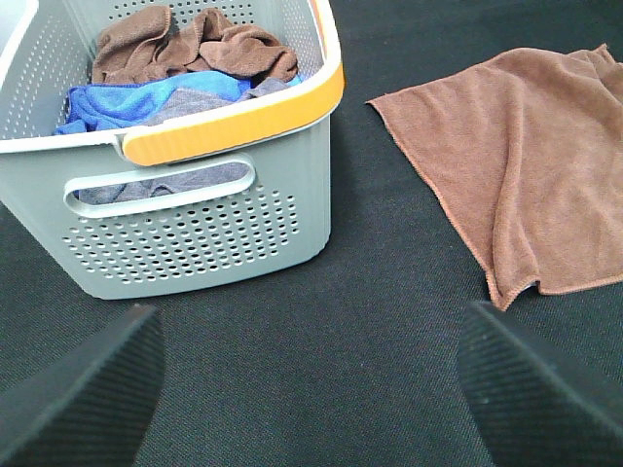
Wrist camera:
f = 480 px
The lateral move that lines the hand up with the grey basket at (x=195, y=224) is 8.1 cm left.
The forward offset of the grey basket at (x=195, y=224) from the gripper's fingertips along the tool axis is 22.8 cm.
